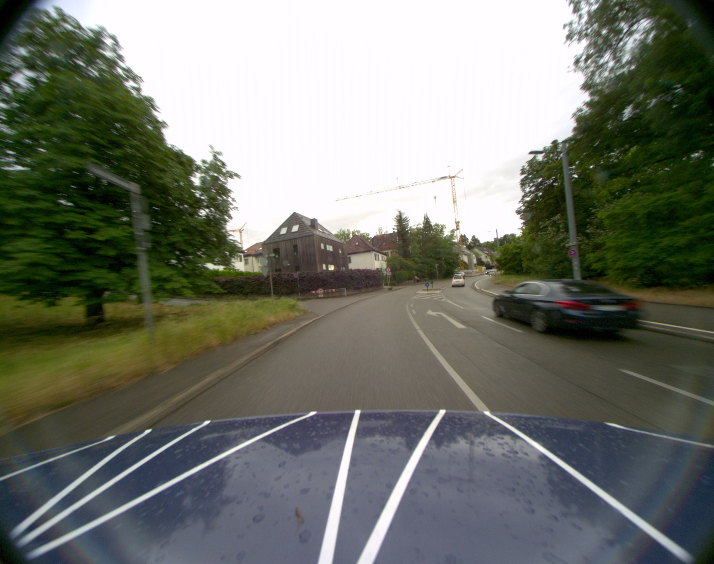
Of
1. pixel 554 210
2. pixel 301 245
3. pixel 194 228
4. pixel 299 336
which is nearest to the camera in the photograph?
pixel 299 336

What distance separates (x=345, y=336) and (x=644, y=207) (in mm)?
16434

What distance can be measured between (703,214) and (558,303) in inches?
525

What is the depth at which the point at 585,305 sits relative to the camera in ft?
17.4

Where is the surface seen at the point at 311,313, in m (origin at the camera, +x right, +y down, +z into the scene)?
(-2.61, 1.62, 14.02)

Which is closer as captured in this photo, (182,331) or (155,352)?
(155,352)

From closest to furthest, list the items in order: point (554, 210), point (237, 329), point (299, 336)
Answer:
point (237, 329) → point (299, 336) → point (554, 210)

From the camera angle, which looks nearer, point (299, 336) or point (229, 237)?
point (299, 336)

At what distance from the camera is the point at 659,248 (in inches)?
491

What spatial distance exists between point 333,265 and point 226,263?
23605mm

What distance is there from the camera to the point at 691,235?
1182 centimetres

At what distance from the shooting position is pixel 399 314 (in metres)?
11.8

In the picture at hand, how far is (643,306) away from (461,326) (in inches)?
174

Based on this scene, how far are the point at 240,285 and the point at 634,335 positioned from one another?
3129 centimetres

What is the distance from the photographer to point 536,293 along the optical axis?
7.40 m

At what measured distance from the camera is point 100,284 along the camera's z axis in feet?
27.5

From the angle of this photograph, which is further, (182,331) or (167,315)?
(167,315)

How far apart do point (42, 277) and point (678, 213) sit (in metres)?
25.1

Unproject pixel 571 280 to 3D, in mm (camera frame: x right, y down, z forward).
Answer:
(16681, -368, 19637)

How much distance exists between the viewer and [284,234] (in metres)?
34.6

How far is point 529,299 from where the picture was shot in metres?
7.53

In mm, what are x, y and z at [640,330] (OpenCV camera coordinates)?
(5330, 867, 4741)

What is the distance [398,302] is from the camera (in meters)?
17.6
